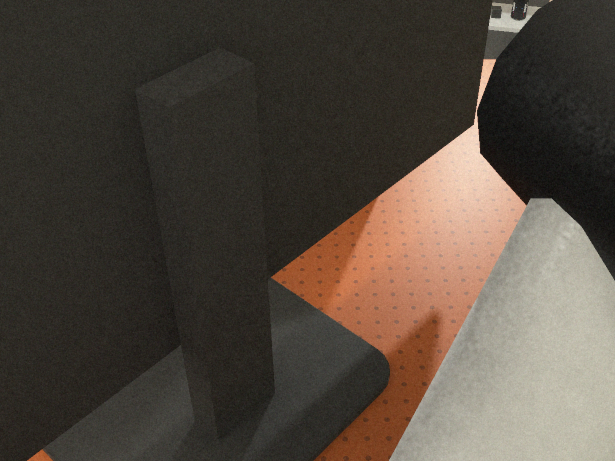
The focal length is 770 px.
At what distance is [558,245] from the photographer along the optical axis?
25.5 cm

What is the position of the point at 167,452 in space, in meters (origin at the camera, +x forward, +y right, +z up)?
(0.530, -0.095, -0.150)

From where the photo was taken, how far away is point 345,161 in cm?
54.4

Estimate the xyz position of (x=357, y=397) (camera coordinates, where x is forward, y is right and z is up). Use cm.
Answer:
(56.1, 3.6, -12.0)

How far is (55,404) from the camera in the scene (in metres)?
0.432

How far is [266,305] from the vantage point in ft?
1.642

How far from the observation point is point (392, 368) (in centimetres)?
59.2

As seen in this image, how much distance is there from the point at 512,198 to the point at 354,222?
6.21 inches

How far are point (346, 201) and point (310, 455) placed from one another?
18.1 cm

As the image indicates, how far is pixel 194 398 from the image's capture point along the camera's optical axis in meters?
0.525

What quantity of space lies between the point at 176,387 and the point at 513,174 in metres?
0.358

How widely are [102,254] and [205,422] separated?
0.587 ft

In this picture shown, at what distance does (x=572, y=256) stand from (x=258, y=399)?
342mm

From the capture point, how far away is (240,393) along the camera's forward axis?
527mm

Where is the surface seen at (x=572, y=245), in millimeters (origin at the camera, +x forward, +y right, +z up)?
(251, 86, -5)

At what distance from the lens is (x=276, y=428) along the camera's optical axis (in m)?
0.542

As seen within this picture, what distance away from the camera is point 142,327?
45.8cm

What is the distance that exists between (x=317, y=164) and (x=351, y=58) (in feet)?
0.244
